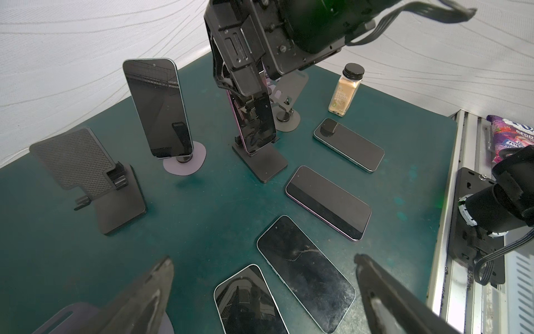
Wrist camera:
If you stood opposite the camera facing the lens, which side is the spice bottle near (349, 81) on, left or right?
left
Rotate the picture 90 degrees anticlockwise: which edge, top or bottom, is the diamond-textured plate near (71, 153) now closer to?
bottom
